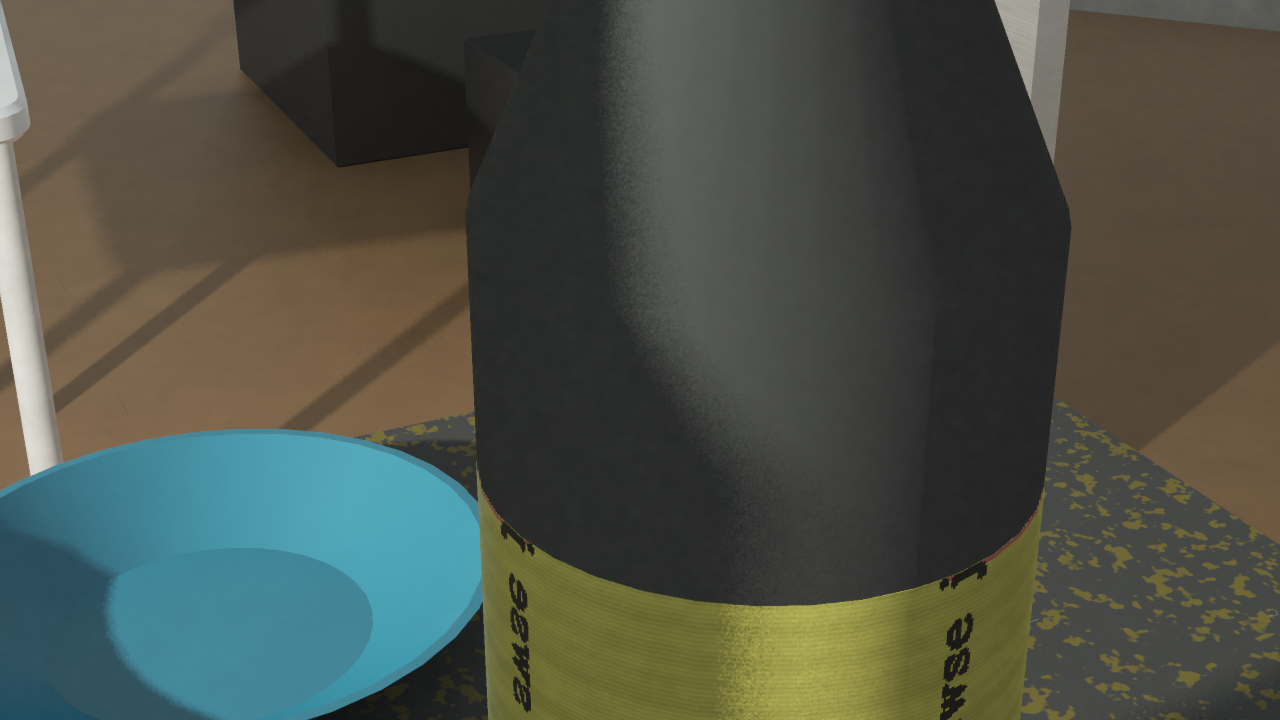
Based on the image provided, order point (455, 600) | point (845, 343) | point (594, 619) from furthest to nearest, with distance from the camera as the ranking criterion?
point (455, 600) → point (594, 619) → point (845, 343)

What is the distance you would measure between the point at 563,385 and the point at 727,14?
0.046 meters

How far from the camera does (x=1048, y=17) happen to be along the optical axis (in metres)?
1.490

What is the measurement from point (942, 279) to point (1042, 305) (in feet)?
0.063

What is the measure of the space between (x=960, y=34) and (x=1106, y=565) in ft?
1.063

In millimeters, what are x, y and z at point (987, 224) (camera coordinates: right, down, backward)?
(39, -15, -207)

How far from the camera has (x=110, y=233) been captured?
243.5cm

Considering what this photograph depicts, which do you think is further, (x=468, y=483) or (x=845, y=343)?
(x=468, y=483)

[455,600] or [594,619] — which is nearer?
[594,619]

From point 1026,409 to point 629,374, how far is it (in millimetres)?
50

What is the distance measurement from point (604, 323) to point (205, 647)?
288 mm

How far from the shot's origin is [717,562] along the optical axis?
0.213m

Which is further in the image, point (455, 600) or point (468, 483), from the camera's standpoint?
point (468, 483)

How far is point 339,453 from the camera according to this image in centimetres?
51.6

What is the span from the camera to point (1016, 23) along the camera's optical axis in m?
1.513

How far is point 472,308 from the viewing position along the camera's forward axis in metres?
0.231

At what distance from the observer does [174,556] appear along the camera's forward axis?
0.501 metres

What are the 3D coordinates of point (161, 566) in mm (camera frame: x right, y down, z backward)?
(-129, 56, -496)

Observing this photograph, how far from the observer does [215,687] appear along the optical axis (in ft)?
1.465

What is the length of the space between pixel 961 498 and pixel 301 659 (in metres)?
0.276

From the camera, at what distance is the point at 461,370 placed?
6.757ft

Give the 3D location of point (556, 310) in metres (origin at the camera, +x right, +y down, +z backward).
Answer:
(-0.009, -0.006, -0.209)

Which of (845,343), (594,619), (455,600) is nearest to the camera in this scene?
(845,343)
